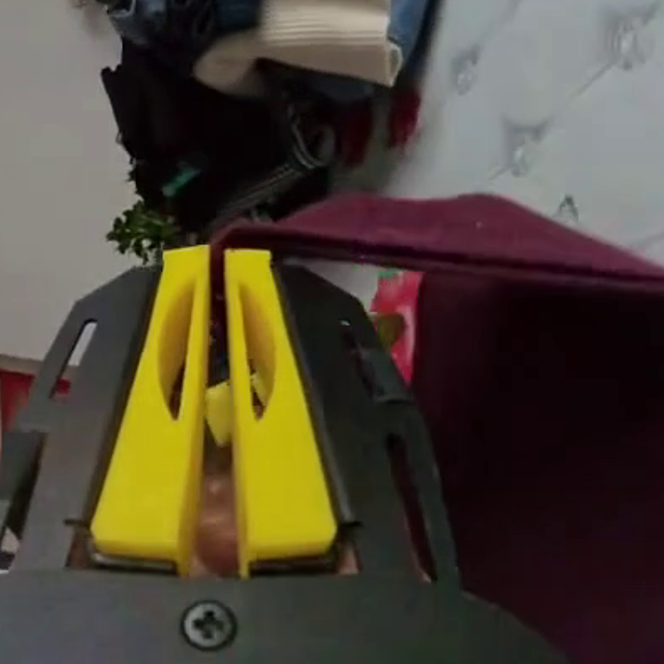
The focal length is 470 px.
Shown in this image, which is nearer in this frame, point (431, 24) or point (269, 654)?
point (269, 654)

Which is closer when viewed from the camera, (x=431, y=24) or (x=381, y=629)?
(x=381, y=629)

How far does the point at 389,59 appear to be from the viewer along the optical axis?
0.454 meters

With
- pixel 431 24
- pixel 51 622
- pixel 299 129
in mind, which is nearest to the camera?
pixel 51 622

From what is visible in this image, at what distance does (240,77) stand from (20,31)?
1.770m

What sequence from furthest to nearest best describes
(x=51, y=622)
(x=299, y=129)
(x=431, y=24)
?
(x=299, y=129) > (x=431, y=24) > (x=51, y=622)

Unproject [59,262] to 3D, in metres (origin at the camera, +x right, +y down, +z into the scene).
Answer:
(-1.301, -0.317, 1.987)

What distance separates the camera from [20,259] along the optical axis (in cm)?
191.9

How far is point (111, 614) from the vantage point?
47 millimetres

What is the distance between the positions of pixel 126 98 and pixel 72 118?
1431mm

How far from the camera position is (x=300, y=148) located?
2.556 feet

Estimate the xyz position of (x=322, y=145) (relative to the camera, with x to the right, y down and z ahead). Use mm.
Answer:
(-6, -327, 799)

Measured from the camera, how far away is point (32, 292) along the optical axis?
2007 millimetres

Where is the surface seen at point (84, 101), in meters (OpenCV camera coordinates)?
(-1.052, -1.016, 1.701)

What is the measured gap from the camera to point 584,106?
0.299 m

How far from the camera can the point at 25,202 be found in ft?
5.948

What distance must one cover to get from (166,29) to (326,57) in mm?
184

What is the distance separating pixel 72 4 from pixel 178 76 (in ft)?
5.265

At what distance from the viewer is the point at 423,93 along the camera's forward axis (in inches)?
20.63

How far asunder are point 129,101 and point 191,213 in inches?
13.06

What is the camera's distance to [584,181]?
1.002 feet

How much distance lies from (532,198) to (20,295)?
2361mm

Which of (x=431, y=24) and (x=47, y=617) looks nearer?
(x=47, y=617)
